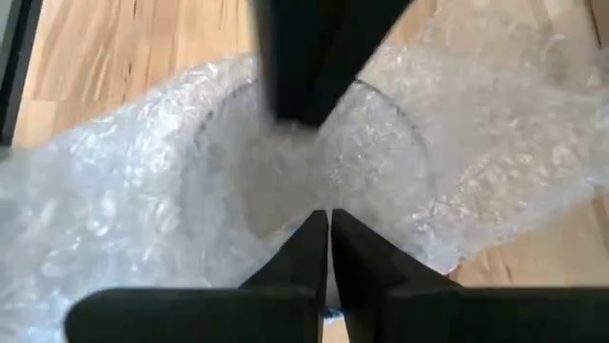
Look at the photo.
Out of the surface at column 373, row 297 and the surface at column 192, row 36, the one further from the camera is the surface at column 192, row 36.
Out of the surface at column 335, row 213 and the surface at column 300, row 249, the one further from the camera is the surface at column 335, row 213.
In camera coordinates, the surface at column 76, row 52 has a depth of 0.217 m.
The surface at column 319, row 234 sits 0.083 m from the camera.
